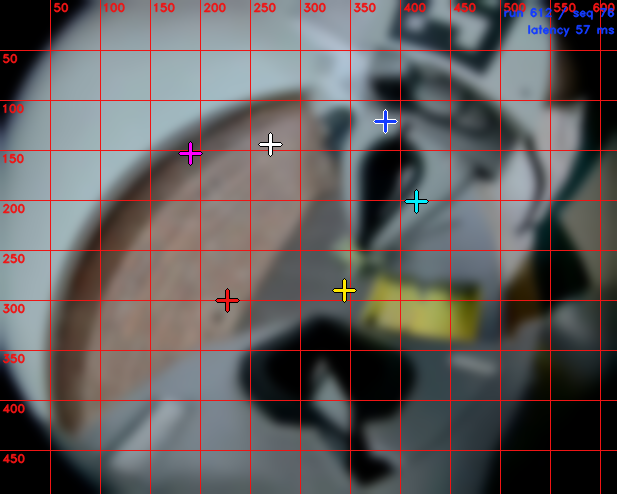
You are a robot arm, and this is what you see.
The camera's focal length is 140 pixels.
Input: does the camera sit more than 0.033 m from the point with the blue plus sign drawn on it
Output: Yes
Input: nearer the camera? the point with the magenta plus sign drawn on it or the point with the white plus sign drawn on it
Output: The point with the magenta plus sign drawn on it is closer.
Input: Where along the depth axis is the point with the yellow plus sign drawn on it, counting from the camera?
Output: Maybe 0.377 m.
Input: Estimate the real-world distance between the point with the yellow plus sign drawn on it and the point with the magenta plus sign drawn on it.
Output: The distance is about 0.800 m.
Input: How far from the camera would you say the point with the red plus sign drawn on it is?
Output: About 0.563 m from the camera.
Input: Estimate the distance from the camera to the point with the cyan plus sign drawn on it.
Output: Approximately 0.075 m.
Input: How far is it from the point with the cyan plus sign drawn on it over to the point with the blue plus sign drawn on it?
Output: I'd say 0.060 m.
